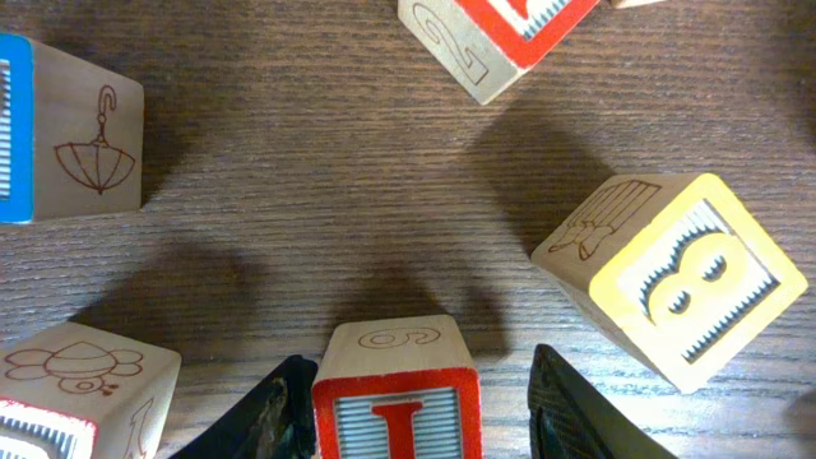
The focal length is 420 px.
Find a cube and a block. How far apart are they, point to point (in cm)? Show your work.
Cube: pixel (395, 389), depth ≈ 7.4 cm
Block: pixel (661, 256), depth ≈ 7.3 cm
Gap in the image plane ≈ 5.3 cm
Depth gap = 7.4 − 7.3 = 0.1 cm
Distance = √(gap in the image plane² + depth gap²) = √(5.3² + 0.1²) = 5.3 cm
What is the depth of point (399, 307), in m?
0.104
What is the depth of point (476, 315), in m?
0.105
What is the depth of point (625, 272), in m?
0.073
